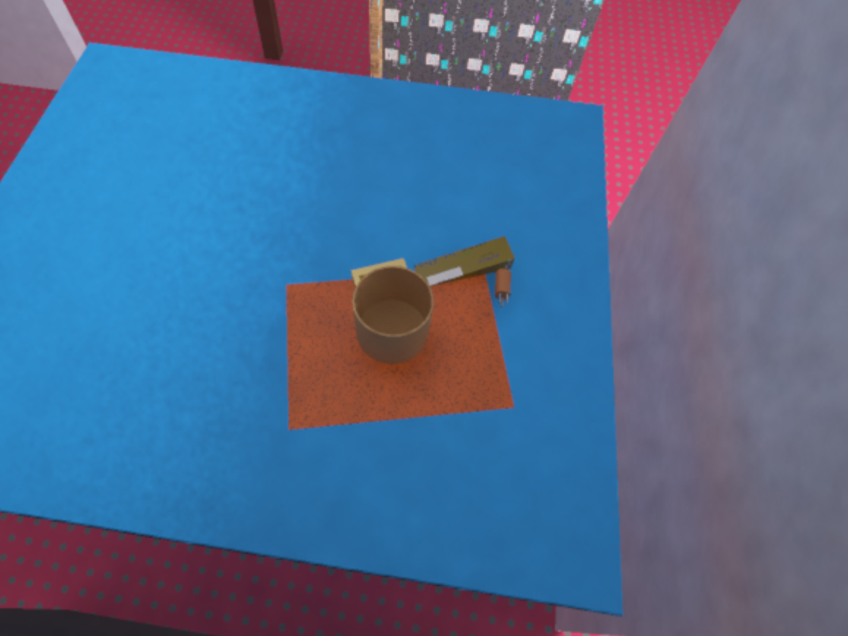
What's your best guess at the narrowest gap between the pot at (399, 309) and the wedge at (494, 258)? 1.5 inches
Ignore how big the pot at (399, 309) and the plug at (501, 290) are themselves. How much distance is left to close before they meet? 4.8 inches
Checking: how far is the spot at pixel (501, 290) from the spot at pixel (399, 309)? 6.7 inches
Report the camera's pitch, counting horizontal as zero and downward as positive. 62 degrees
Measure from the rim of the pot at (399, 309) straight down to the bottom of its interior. 3.8 inches
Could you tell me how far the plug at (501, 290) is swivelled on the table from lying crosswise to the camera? 85 degrees
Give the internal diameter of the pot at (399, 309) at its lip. 4.4 inches
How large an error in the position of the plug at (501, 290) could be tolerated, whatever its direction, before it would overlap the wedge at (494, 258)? 0.3 inches
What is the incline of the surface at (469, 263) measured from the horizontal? 11 degrees
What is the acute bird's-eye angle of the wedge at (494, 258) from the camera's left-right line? 16 degrees
